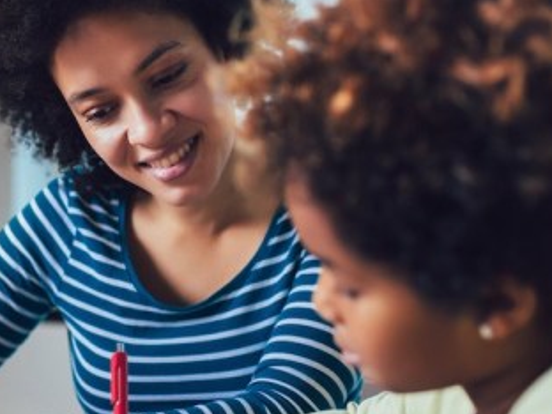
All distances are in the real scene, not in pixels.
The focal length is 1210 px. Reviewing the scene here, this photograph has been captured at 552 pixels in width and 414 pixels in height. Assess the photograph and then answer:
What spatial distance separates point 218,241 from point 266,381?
30cm

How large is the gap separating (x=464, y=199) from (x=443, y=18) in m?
0.12

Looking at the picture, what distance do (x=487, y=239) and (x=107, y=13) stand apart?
0.83 meters

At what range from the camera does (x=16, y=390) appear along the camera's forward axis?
269cm

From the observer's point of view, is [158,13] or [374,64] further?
[158,13]

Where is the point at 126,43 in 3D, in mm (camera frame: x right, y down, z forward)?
(-178, -195, 1436)

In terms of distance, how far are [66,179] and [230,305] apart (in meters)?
0.33

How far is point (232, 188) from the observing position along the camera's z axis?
1.59m

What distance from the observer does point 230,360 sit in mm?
1459

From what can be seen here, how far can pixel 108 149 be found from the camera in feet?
4.77

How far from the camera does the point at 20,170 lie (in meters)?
2.77

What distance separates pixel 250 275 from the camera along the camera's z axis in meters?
1.48

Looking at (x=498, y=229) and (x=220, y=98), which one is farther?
(x=220, y=98)

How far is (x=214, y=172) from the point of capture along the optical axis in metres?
1.48

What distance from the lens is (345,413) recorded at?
1.15 meters

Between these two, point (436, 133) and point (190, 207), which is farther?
point (190, 207)

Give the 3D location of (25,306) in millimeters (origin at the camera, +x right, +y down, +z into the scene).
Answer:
(-343, 137, 1638)

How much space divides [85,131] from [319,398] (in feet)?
1.48

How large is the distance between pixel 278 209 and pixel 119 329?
0.25 meters

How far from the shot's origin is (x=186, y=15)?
150 cm

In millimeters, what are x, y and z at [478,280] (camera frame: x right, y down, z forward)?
(126, 46, 769)
